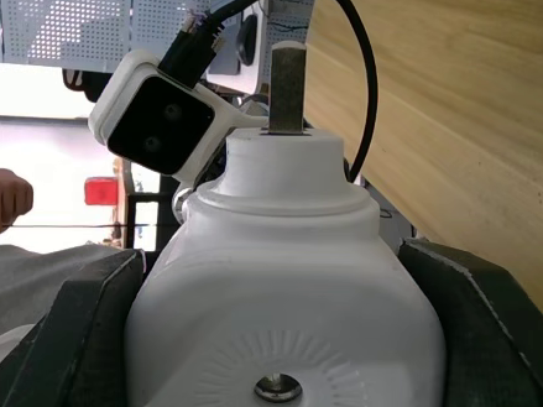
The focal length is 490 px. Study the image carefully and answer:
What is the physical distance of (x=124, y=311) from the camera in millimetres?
82

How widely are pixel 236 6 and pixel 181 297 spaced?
7.12 inches

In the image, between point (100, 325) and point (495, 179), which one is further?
point (495, 179)

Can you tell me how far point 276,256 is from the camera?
3.12 inches

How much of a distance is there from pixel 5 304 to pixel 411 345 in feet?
2.919

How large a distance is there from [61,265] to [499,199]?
745mm

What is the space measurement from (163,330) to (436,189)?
43.2cm

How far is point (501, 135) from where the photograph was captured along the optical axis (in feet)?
1.353

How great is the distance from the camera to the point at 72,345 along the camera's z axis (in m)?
0.064

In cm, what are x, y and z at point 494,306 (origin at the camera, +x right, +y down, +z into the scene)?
(3.2, 1.5, 7.1)

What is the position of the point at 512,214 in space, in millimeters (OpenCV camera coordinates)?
(189, 9, 394)

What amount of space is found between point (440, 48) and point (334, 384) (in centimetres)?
46.4

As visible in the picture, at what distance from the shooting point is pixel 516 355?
6.4cm

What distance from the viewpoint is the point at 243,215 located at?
84 mm

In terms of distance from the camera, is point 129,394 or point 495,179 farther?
point 495,179

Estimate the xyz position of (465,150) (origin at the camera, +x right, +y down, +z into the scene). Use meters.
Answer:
(0.171, -0.047, 0.442)

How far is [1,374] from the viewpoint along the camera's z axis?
62 mm

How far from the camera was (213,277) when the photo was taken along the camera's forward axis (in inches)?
3.03

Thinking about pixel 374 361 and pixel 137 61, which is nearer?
pixel 374 361

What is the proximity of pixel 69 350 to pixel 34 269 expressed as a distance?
0.896 metres

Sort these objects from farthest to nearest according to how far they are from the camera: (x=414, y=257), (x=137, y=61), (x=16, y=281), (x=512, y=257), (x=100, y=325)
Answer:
1. (x=16, y=281)
2. (x=512, y=257)
3. (x=137, y=61)
4. (x=414, y=257)
5. (x=100, y=325)

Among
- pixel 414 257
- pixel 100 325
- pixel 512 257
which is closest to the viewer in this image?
pixel 100 325

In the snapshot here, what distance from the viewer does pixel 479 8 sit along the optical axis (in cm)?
43.7
